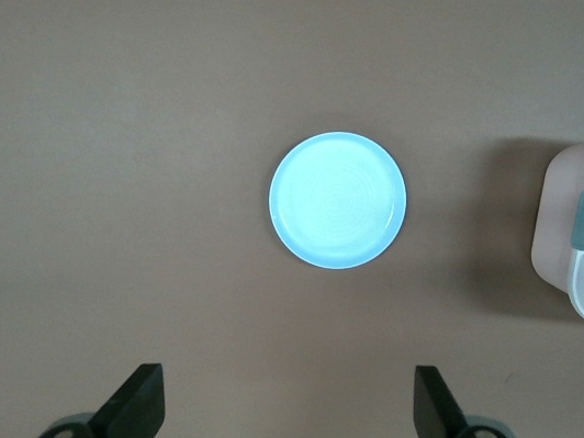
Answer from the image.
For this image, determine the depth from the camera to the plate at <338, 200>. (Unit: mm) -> It's about 590 mm away.
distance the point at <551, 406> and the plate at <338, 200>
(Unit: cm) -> Close to 45.9 cm.
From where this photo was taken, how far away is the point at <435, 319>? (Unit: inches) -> 24.0 in or so.
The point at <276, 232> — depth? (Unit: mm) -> Estimated at 602 mm.
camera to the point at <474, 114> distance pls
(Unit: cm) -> I'd estimate 57.7 cm.
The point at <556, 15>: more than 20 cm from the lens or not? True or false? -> True
